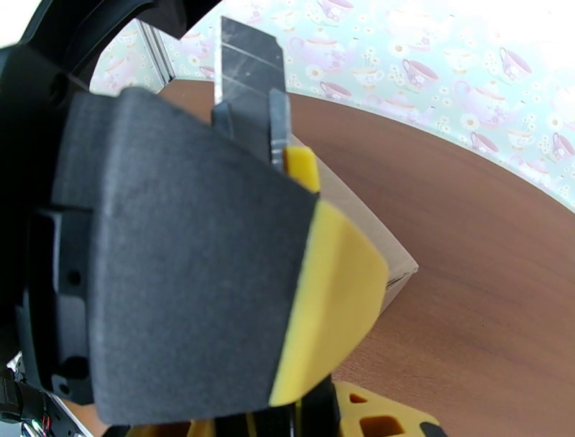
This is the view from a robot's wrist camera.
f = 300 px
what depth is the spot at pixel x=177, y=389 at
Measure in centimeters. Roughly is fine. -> ~4cm
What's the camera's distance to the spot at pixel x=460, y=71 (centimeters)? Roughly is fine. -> ~37cm
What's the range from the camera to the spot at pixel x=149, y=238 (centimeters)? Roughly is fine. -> ~4cm
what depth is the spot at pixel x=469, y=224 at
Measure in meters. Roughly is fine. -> ~0.38m
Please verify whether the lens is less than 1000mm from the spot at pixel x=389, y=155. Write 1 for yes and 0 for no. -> 1
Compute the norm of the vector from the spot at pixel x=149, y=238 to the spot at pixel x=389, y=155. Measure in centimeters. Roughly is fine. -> ~49cm
